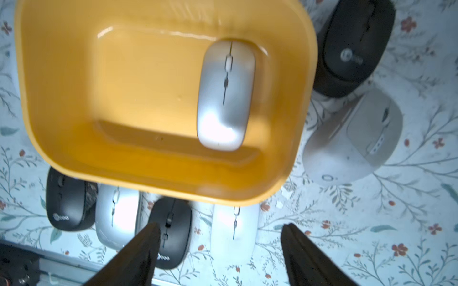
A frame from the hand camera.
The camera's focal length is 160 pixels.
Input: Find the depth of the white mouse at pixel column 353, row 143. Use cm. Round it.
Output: 16cm.
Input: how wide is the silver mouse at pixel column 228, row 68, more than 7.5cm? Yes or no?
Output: no
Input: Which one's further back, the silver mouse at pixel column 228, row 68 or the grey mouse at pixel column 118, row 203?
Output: The grey mouse, it's more distant.
